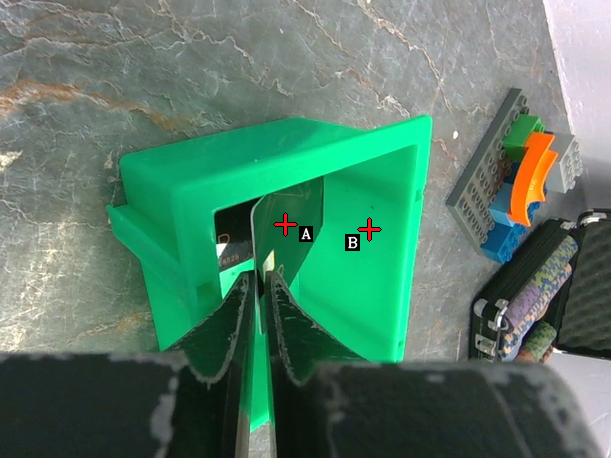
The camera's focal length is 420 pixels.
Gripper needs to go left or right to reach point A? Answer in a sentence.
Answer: To line up with point A, the gripper must shift right.
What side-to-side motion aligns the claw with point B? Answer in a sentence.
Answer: Compared with the fingertips, point B sits off to the side by 0.055 m right.
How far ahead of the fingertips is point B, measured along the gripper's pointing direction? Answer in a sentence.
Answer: Along the gripper's pointing direction, point B lies ahead of the fingertips by 0.052 m.
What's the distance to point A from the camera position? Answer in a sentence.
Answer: From the viewpoint of this photo, point A is 0.187 m away.
